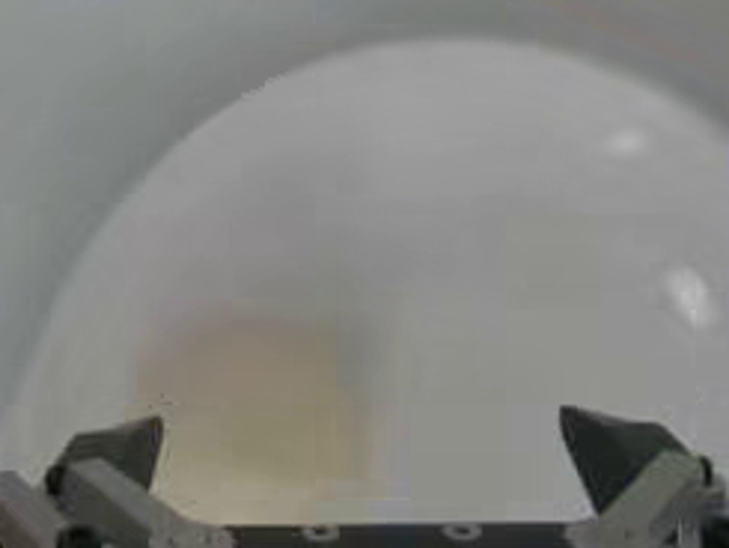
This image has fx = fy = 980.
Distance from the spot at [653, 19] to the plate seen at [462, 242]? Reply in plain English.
Around 11 centimetres, point to point.
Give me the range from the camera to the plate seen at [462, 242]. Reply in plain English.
36 centimetres or so.
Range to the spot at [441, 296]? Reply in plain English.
Approximately 36 centimetres.
